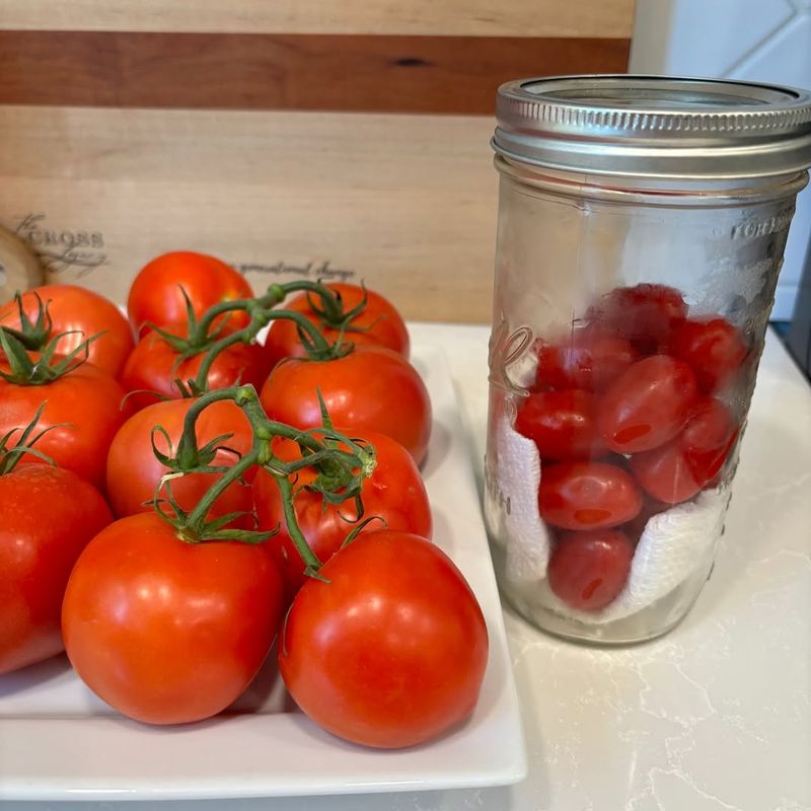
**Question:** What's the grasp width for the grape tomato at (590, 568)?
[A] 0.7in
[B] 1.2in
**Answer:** B

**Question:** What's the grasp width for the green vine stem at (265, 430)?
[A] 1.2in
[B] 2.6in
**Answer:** B

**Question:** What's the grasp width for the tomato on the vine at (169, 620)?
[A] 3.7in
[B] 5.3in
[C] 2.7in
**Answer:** C

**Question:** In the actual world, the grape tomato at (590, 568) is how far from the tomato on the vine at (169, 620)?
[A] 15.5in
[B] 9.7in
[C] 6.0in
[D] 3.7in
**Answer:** C

